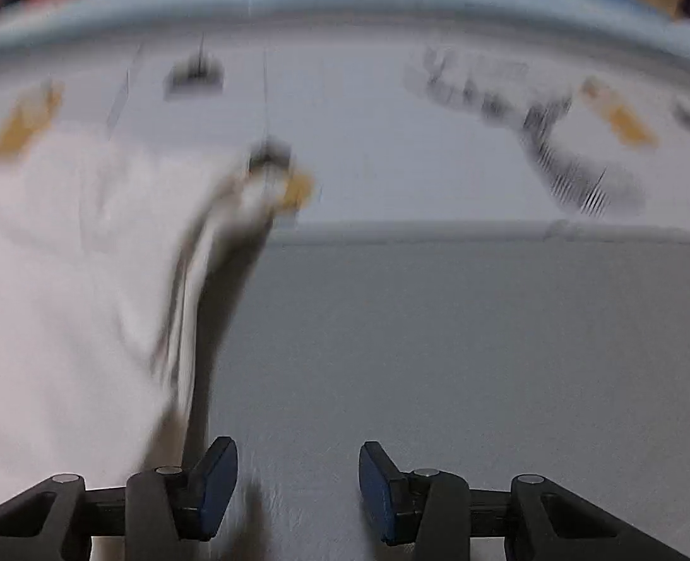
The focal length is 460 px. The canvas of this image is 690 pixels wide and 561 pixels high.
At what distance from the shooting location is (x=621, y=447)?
8.63 inches

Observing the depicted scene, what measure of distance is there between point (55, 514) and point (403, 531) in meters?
0.069

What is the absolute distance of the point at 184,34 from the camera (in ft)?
1.559

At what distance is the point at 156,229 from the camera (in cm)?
24.1

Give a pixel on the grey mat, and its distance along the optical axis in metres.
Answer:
(492, 346), 0.252 metres

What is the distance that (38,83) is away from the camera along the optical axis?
410 mm

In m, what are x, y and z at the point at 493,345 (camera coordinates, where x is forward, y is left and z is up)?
(0.252, -0.083, -0.034)

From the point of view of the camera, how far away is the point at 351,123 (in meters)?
0.369

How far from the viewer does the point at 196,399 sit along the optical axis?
0.717 ft

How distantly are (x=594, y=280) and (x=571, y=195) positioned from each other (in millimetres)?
85

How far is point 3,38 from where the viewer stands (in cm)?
47.0

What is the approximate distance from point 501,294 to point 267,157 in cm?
18.7

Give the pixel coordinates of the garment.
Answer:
[7,308]

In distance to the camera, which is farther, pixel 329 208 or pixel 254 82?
pixel 254 82

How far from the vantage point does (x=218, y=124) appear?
1.177 feet

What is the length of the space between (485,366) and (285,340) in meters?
0.108

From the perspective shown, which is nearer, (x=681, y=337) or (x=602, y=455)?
(x=602, y=455)

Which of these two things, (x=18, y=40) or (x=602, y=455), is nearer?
(x=602, y=455)

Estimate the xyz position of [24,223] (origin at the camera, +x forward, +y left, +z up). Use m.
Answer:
(0.238, 0.192, 0.040)
